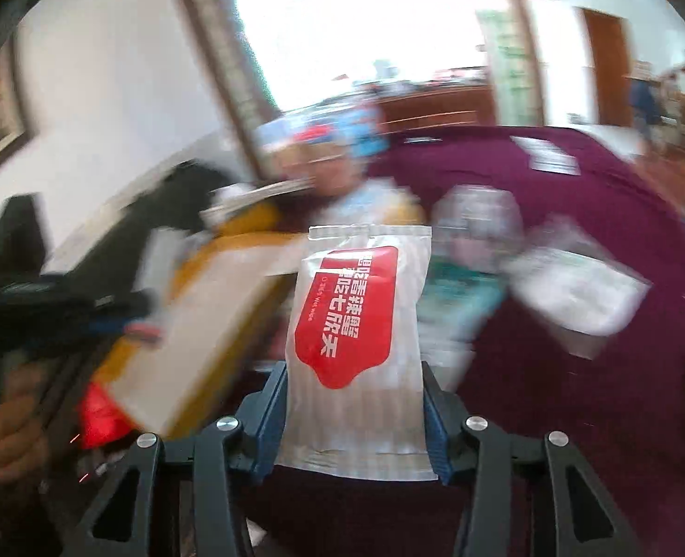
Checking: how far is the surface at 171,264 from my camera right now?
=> around 20.6 centimeters
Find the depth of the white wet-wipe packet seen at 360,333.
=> around 11.2 centimeters
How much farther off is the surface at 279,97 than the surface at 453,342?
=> around 130.1 centimeters
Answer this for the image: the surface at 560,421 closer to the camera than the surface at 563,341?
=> yep
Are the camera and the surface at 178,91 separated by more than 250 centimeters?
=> nope
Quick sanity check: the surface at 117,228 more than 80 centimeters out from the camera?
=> yep
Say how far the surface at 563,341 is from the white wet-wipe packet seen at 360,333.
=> around 18.7 centimeters
